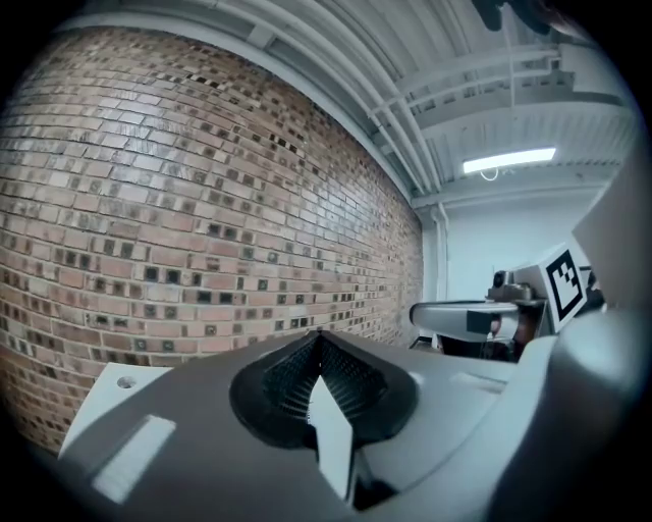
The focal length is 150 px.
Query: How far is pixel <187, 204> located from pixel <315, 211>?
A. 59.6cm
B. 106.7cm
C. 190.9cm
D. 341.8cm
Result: A
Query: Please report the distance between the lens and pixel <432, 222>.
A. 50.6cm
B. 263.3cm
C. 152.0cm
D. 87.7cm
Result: B
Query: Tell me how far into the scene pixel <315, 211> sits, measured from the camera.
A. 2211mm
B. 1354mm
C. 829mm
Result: C
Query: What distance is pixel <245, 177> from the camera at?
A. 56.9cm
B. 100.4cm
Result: A
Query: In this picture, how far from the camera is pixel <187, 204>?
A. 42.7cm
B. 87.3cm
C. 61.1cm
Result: A
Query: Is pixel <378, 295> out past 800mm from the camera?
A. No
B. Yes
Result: B
